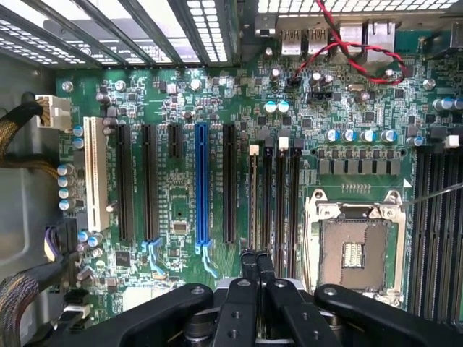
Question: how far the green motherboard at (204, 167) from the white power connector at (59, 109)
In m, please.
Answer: 0.111 metres

